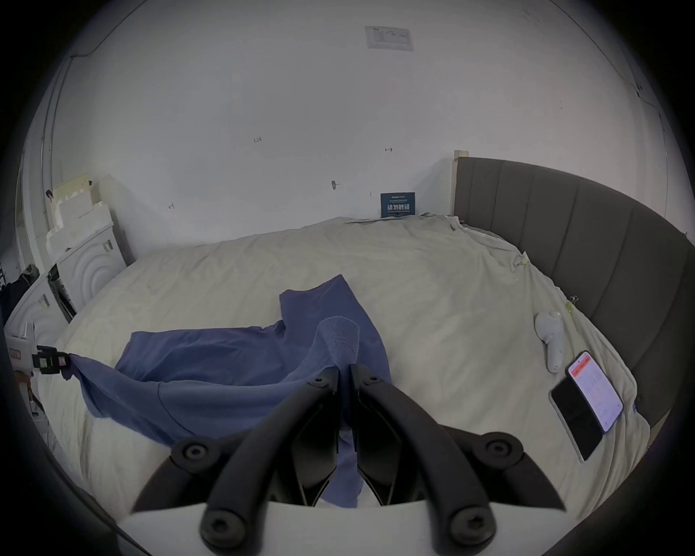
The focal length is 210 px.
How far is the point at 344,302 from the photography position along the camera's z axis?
0.40 metres

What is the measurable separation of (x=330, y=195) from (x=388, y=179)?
294 mm

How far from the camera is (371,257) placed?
1.894 feet

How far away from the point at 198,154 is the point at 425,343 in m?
1.27

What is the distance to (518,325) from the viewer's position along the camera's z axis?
0.980ft

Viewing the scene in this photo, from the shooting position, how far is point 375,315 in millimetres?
381

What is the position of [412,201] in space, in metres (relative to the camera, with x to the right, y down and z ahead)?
(0.331, -0.394, 0.973)

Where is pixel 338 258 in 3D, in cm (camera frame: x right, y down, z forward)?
(-2.7, -5.9, 60.0)

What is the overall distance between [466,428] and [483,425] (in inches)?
1.02

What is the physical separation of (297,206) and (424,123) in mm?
755

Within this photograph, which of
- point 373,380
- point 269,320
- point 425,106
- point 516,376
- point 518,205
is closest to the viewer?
point 373,380

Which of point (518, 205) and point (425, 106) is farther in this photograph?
point (425, 106)

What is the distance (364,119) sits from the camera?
761mm

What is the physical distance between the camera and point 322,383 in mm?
84

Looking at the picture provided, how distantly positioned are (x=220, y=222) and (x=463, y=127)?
1394 mm

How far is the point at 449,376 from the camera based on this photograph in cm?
25.8

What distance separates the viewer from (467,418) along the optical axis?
20.1 centimetres

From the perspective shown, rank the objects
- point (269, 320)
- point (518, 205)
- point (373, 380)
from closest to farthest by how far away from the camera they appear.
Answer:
point (373, 380) → point (269, 320) → point (518, 205)

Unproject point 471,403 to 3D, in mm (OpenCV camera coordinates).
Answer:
(169, 172, 216)

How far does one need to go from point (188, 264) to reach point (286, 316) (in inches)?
26.89

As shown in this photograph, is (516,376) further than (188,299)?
No

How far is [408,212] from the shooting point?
1.00 meters

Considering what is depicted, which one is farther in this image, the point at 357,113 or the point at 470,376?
the point at 357,113
